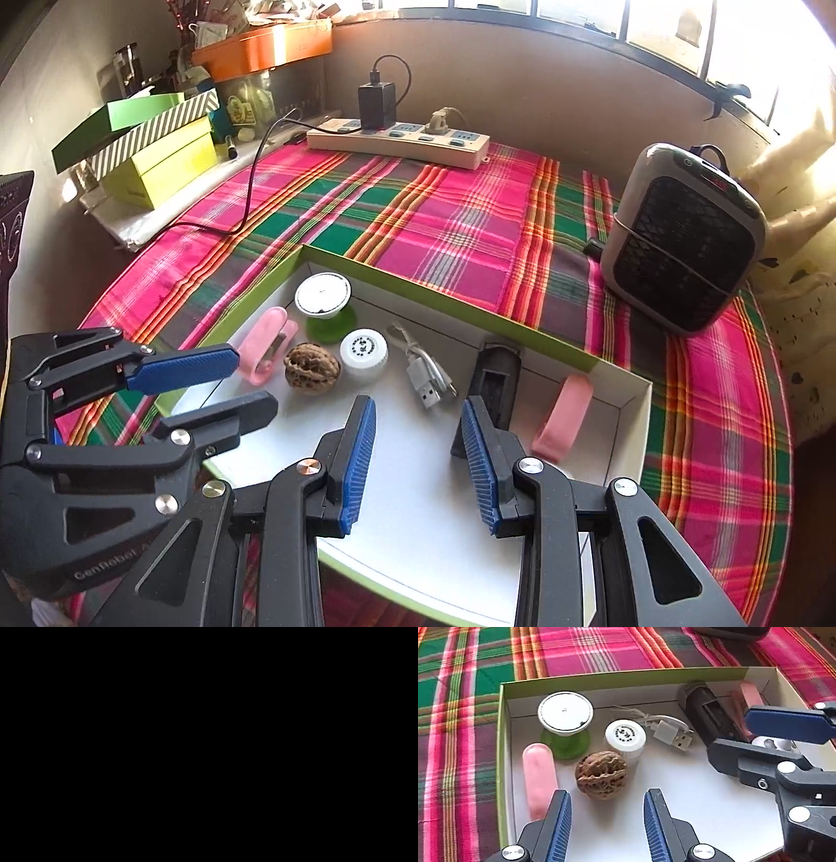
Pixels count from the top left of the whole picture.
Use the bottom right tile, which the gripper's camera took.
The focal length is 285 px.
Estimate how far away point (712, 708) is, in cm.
20.5
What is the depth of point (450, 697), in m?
0.217
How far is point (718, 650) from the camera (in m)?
0.301
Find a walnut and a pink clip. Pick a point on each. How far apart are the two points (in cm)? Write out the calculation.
Walnut: pixel (602, 773), depth ≈ 15.8 cm
Pink clip: pixel (538, 775), depth ≈ 15.2 cm
Offset in the image plane ≈ 3.5 cm
Depth offset = 15.8 − 15.2 = 0.6 cm
Straight-line distance = √(offset in the image plane² + depth offset²) = √(3.5² + 0.6²) = 3.6 cm
